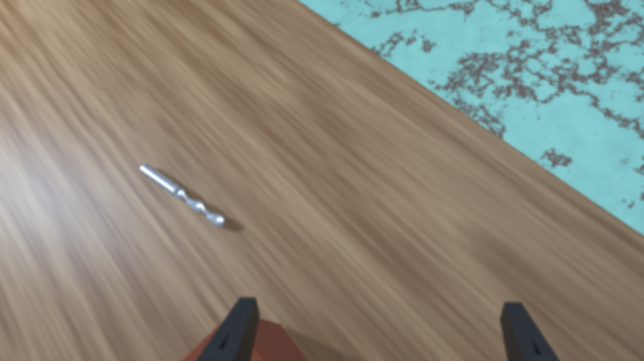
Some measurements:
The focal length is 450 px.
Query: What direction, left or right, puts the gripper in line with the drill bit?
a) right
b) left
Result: b
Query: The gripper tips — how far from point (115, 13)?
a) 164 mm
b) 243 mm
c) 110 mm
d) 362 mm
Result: d
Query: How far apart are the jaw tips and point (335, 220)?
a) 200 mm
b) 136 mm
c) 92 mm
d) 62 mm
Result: b
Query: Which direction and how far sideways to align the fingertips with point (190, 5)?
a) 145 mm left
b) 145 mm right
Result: a
